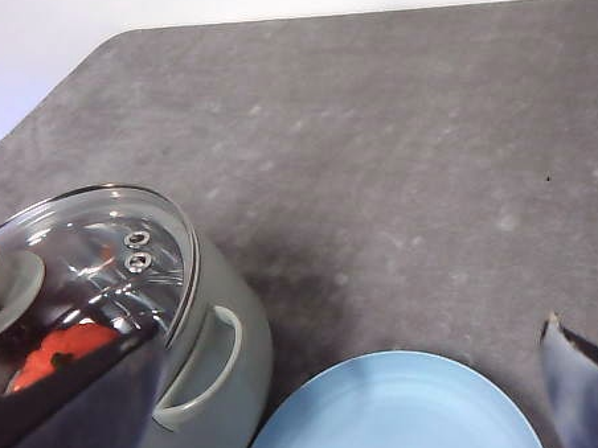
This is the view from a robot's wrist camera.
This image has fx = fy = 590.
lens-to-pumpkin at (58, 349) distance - 0.418 metres.
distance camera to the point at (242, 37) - 0.867 metres.
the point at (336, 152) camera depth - 0.613 metres.
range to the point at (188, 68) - 0.863 metres.
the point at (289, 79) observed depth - 0.743 metres.
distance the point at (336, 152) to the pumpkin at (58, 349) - 0.320 metres.
